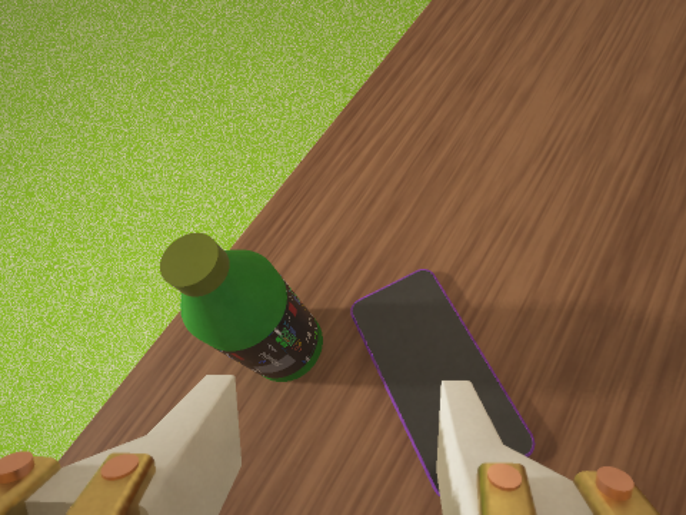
| depth at the phone @ (x=428, y=354) | 32cm |
| deeper of the surface at (x=658, y=454) and the surface at (x=425, y=265) | The surface at (x=425, y=265) |
| the bottle @ (x=242, y=308) camera depth | 24cm |
| lens-to-surface at (x=353, y=52) distance | 195cm |
| farther from camera (the surface at (x=283, y=142) vs the surface at (x=560, y=401)) | The surface at (x=283, y=142) |
| the surface at (x=632, y=285) z-depth | 31cm |
